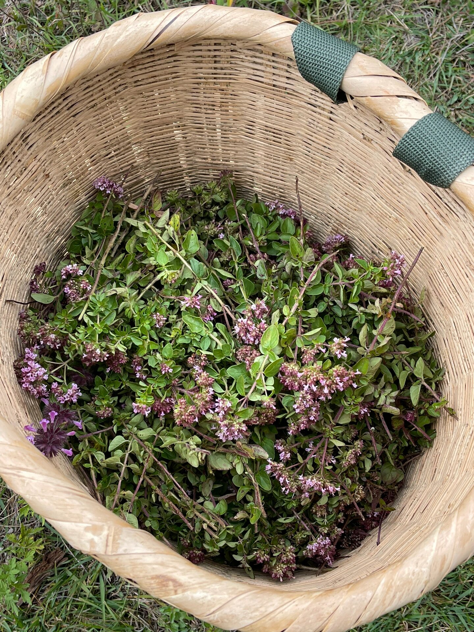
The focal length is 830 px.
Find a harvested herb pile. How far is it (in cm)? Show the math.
Location: (230, 373)
Opposite edges: (37, 266), (404, 474)
Size in the image = √((404 − 37)² + (474 − 266)²) = 422 px
Real size ≈ 33.9 cm
Depth = focal length × real size ÷ size in the image = 830 × 33.9 ÷ 422 = 66.7 cm
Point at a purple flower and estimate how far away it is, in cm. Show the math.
Location: (53, 431)
Opposite edges: (42, 452), (65, 409)
Size in the image = √((65 − 42)² + (452 − 409)²) = 49 px
Real size ≈ 3.6 cm
Depth = focal length × real size ÷ size in the image = 830 × 3.6 ÷ 49 = 61.0 cm
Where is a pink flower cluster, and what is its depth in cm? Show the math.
Location: (299, 481)
Opposite edges: (265, 467), (334, 495)
Size in the image = √((334 − 265)² + (495 − 467)²) = 74 px
Real size ≈ 5.6 cm
Depth = focal length × real size ÷ size in the image = 830 × 5.6 ÷ 74 = 62.8 cm
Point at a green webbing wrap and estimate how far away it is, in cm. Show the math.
Location: (322, 59)
Opposite edges: (300, 22), (344, 100)
Size in the image = √((344 − 300)² + (100 − 22)²) = 90 px
Real size ≈ 6.7 cm
Depth = focal length × real size ÷ size in the image = 830 × 6.7 ÷ 90 = 61.8 cm
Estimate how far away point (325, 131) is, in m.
0.709
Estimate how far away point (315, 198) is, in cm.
76.8
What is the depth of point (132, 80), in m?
0.694
